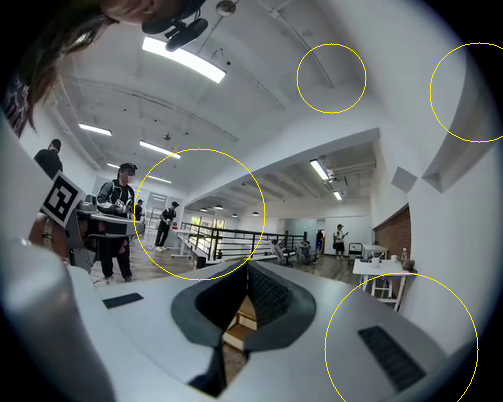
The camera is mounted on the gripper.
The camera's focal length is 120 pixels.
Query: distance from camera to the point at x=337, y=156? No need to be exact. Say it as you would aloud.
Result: two hundred eighty centimetres
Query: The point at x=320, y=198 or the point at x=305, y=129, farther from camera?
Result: the point at x=320, y=198
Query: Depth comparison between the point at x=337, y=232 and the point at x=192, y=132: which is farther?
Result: the point at x=337, y=232
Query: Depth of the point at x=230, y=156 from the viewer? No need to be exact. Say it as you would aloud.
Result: three hundred nine centimetres
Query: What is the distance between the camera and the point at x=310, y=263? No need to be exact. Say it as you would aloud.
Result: three hundred seventy-two centimetres
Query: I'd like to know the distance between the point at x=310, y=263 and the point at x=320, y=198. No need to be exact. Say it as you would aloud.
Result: three hundred fifty-two centimetres
